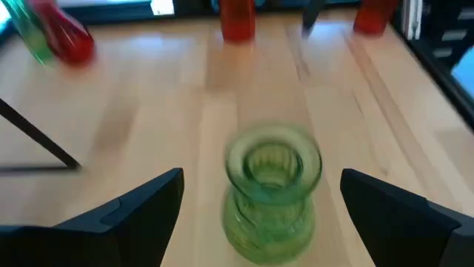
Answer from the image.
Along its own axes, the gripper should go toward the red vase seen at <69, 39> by 279 millimeters left and 70 millimeters up.
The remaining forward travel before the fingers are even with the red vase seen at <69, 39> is 307 millimeters.
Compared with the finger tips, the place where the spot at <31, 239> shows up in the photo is lower.
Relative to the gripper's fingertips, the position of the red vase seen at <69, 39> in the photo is higher.
